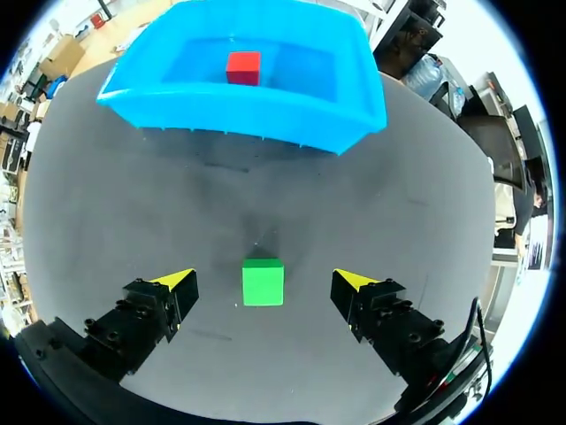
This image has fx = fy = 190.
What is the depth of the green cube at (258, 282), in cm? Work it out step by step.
Actual size ≈ 2.9 cm
Opposite edges: (241, 282), (284, 282)
Apparent size = 284 − 241 = 43 px
Distance from the camera = focal length × actual size / apparent size = 190 × 2.9 / 43 = 12.8 cm
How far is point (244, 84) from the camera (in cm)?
15.2
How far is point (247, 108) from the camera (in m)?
0.111
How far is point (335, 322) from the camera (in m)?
0.149
